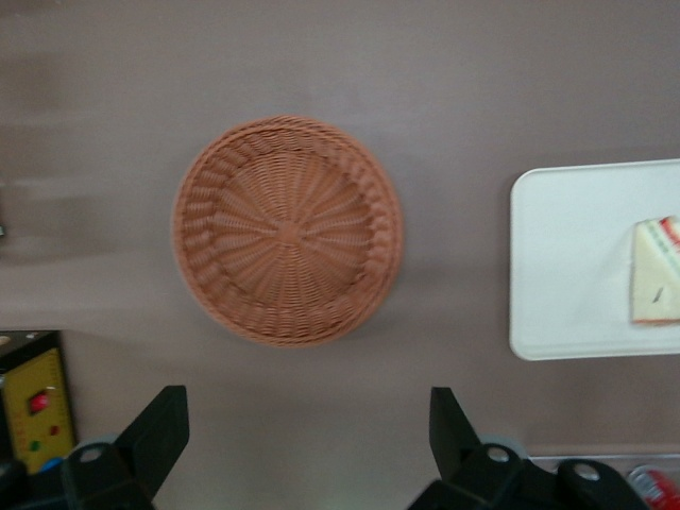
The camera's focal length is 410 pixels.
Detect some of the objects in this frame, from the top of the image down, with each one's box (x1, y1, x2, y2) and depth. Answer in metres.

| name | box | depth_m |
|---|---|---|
| brown wicker basket | [173, 116, 403, 346] | 0.558 |
| white tray | [510, 159, 680, 360] | 0.551 |
| cake slice | [631, 217, 680, 325] | 0.556 |
| yellow black box | [0, 330, 76, 474] | 0.564 |

